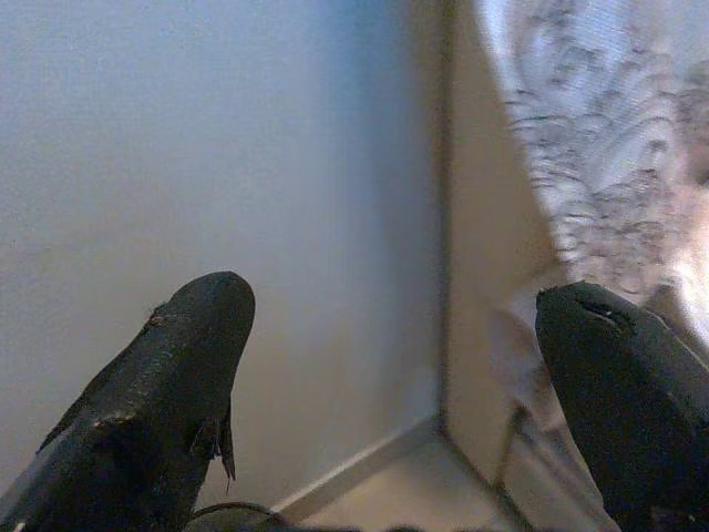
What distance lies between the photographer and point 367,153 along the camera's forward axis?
43.8cm

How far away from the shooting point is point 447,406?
2.746 ft

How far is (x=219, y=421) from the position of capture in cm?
8.2

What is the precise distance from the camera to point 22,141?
0.301 m

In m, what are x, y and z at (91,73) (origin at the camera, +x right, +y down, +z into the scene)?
(-0.174, -0.126, 0.296)

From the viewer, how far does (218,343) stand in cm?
8.1

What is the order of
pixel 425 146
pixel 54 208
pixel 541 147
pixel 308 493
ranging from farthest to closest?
1. pixel 308 493
2. pixel 425 146
3. pixel 54 208
4. pixel 541 147

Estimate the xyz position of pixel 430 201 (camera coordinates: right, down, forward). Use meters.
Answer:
(0.081, -0.074, 0.516)

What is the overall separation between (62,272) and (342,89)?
27.4 cm

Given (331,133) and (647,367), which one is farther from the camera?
(331,133)

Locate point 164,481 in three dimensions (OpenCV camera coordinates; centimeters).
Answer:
(-2.8, 3.1, 6.5)

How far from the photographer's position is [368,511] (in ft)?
2.786

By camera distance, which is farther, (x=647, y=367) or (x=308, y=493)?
(x=308, y=493)

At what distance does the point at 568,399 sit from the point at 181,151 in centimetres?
34.0

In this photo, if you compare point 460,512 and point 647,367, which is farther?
point 460,512

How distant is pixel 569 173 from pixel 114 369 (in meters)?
0.263

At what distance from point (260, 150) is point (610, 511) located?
1.189 ft

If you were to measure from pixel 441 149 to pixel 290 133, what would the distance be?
0.553 feet

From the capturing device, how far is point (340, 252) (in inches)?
19.57

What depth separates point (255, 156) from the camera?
0.386 metres

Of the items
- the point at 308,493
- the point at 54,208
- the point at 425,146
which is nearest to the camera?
the point at 54,208

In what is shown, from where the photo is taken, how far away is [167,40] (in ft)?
1.004

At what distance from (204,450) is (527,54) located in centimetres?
24.7
